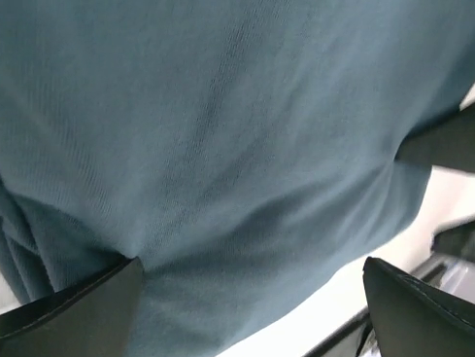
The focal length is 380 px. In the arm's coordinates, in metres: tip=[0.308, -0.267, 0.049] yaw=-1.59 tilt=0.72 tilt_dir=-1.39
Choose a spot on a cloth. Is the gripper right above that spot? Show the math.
Cloth: pixel (207, 130)
Spot straight below the gripper: (207, 239)
Offset right in the picture ≈ 0.004 m
Offset up in the picture ≈ 0.050 m
Picture right, in the arm's axes = (cos(yaw), sin(yaw)) = (cos(-1.59), sin(-1.59)) = (-0.019, -1.000)
Picture up, in the arm's axes = (-sin(yaw), cos(yaw)) = (1.000, -0.019)
Move = offset right · picture right + offset up · picture up = 0.004 · (-0.019, -1.000) + 0.050 · (1.000, -0.019) = (0.050, -0.005) m
New position = tip + move = (0.308, -0.267) + (0.050, -0.005) = (0.358, -0.272) m
Length of the move = √(0.050² + (-0.005)²) = 0.050 m
Lined up (within 0.02 m)? 0.050 ≥ 0.02, so no
